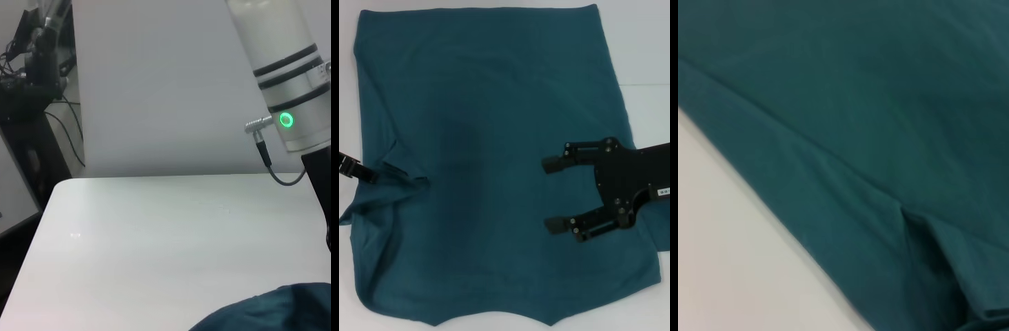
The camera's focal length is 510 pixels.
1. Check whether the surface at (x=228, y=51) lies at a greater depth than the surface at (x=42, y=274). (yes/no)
yes
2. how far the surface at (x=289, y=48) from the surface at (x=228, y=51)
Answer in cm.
approx. 31.5 centimetres
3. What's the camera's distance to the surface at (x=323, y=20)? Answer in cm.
approx. 70.5 centimetres
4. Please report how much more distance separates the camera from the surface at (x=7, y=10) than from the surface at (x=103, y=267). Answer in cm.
approx. 168.0 centimetres
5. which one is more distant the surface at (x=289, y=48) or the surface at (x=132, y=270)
the surface at (x=132, y=270)
